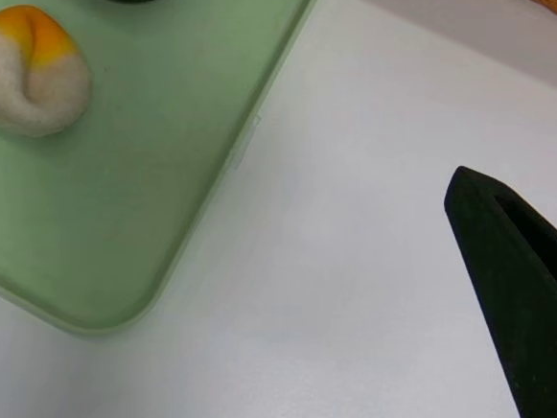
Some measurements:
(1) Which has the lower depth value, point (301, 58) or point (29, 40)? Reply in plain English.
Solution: Pretty sure it's point (29, 40).
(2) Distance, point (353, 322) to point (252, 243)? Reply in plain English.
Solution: My estimate is 6.2 centimetres.
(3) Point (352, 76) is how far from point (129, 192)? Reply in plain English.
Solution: Around 13.2 centimetres, point to point.
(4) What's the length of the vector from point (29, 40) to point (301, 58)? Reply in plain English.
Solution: About 14.1 centimetres, straight-line.
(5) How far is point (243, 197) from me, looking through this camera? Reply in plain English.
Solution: About 31.9 centimetres from the camera.
